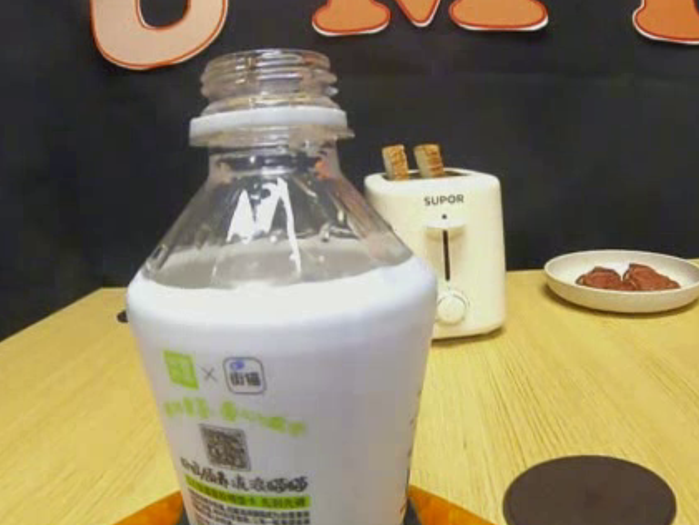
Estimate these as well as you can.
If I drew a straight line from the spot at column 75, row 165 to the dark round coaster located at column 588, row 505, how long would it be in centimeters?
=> It comes to 84.8 centimetres.
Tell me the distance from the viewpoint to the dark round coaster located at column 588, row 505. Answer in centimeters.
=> About 20.4 centimetres from the camera.
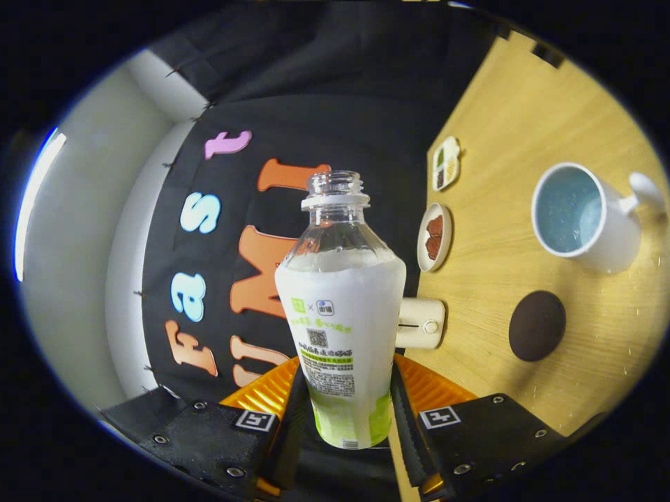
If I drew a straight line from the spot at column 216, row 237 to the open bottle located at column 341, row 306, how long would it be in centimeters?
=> It comes to 88.8 centimetres.
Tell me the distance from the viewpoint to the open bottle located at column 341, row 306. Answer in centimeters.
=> About 8.4 centimetres from the camera.
